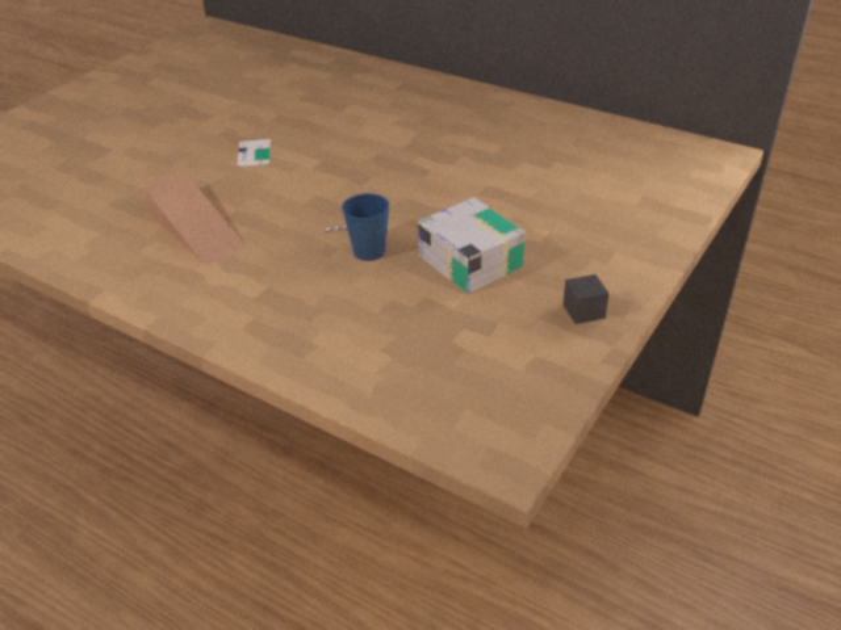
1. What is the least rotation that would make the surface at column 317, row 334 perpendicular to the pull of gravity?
about 0 degrees
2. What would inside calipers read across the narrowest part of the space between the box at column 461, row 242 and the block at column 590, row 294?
about 9.5 centimetres
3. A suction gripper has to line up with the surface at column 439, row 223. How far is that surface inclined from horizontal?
about 0 degrees
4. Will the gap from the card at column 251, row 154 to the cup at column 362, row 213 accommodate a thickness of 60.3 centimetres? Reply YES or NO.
NO
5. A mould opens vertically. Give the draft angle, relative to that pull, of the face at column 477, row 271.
about 0 degrees
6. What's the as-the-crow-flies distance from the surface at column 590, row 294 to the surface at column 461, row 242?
about 18.7 centimetres
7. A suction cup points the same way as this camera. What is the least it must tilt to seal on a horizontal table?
about 50 degrees
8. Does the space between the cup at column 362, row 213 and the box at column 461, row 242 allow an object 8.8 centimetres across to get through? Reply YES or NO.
NO
